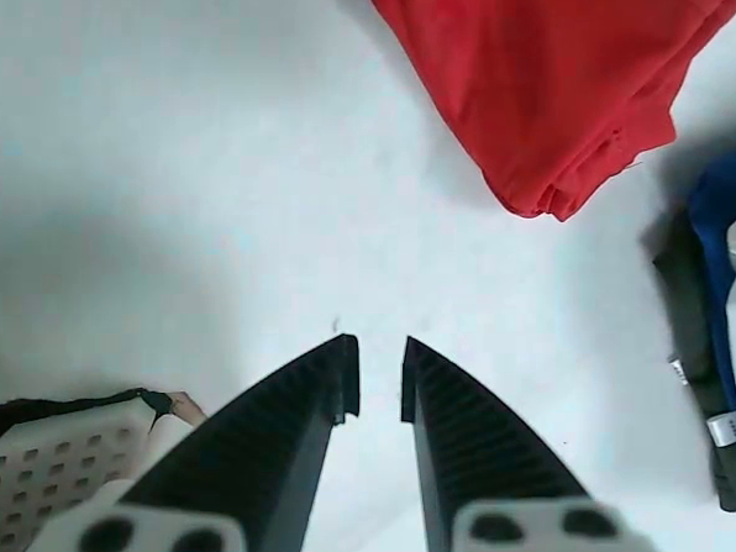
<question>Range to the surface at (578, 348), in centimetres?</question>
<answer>24.1 cm</answer>
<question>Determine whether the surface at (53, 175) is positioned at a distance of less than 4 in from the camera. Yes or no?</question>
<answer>no</answer>
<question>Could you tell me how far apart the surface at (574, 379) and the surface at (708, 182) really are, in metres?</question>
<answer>0.095 m</answer>
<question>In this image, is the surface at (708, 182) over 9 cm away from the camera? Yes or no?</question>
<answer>yes</answer>
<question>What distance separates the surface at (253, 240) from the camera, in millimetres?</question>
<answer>209 mm</answer>
